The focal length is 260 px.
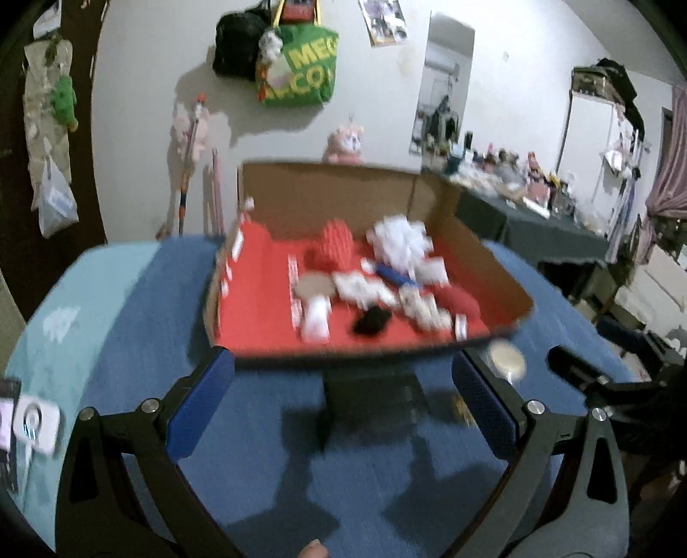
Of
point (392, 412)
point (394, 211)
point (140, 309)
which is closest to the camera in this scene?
point (392, 412)

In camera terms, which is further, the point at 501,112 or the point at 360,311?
the point at 501,112

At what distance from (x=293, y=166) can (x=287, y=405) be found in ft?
1.049

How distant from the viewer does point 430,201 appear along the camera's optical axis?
44.0 cm

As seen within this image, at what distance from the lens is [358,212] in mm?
432

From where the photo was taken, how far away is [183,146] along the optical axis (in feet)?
2.997

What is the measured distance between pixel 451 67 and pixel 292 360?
1.514 m

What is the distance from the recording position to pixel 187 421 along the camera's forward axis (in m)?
0.064

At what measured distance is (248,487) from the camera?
0.138 metres

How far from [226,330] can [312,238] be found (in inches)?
9.73

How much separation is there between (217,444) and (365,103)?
1.318 metres

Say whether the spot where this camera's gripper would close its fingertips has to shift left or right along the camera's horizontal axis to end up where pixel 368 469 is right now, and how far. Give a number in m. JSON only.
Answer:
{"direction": "right", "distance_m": 0.022}

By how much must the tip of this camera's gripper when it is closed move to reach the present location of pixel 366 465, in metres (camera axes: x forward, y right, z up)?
(0.038, 0.020, -0.116)

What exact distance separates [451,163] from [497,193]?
0.276 meters

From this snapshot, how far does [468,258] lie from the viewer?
38.9 cm

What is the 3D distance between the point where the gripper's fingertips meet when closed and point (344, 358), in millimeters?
124

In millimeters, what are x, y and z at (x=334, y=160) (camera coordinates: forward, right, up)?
(1127, -30, 514)

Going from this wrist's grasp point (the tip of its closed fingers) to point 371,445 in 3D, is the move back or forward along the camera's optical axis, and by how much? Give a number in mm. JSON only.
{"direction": "forward", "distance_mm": 38}

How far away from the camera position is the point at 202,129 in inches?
36.09

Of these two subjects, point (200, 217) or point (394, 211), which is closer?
point (394, 211)

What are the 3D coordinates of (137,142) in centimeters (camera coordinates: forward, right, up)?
(90.1, -100.9, 65.1)

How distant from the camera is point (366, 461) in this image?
17.2cm

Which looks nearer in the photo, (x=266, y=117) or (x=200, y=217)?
(x=266, y=117)

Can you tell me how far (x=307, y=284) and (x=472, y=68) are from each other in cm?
151.1

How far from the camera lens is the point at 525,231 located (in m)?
0.807

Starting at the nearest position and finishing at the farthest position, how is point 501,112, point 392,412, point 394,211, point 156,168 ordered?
point 392,412
point 394,211
point 156,168
point 501,112

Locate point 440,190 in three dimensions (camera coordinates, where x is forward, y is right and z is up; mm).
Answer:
(431, 176, 148)
